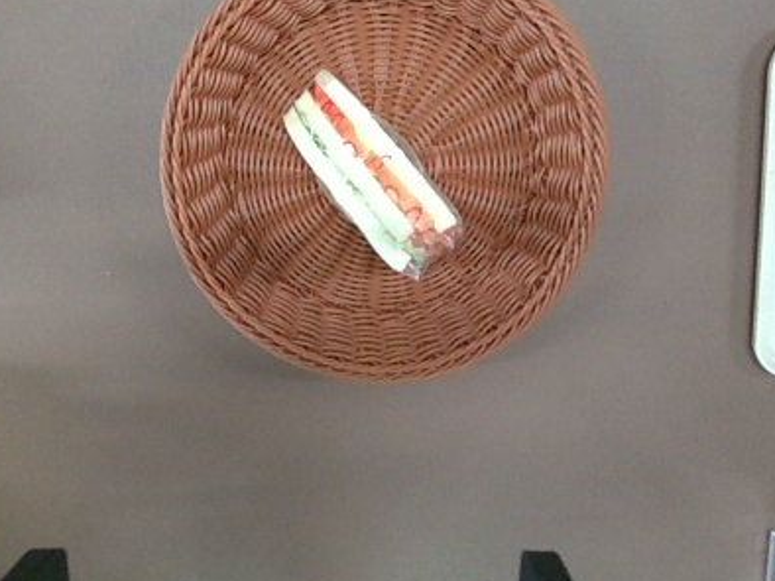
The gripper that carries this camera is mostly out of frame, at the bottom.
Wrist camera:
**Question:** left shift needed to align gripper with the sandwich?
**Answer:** no

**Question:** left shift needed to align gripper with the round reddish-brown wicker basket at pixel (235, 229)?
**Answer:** yes

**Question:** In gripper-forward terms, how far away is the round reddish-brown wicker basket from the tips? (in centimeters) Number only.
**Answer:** 40.3

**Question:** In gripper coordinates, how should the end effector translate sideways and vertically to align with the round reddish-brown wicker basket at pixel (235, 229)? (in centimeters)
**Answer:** 7.4 to the left; 5.0 up

